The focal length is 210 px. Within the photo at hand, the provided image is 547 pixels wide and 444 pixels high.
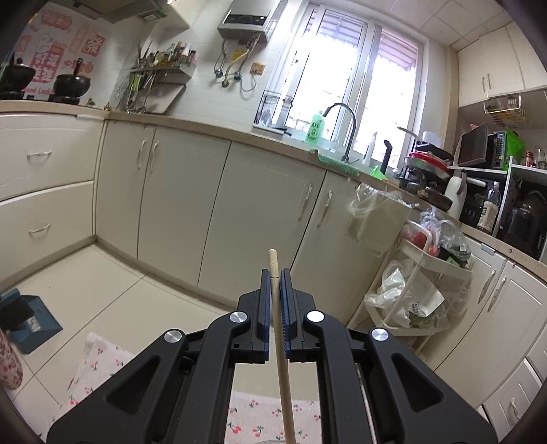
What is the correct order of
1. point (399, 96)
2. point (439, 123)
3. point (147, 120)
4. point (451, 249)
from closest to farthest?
point (451, 249) < point (147, 120) < point (439, 123) < point (399, 96)

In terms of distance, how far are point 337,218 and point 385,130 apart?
1.001m

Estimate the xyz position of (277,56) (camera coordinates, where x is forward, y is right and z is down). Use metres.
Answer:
(1.114, 0.037, -1.136)

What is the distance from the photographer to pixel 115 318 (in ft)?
2.065

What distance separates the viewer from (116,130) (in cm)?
77.7

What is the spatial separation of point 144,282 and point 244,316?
108.2 cm

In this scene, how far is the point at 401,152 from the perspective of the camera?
127.4cm

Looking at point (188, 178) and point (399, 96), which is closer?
point (188, 178)

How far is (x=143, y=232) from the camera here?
90.1 centimetres

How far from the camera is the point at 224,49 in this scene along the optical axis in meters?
1.083

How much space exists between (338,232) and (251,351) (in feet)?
2.518

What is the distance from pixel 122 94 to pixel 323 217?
1.652m

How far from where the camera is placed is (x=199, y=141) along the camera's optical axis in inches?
30.12

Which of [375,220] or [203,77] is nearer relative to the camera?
[375,220]

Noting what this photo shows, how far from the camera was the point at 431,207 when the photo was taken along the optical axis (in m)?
0.654

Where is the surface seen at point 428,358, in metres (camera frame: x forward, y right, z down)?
(0.618, 0.734, 0.638)

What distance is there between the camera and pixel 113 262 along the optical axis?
916 mm
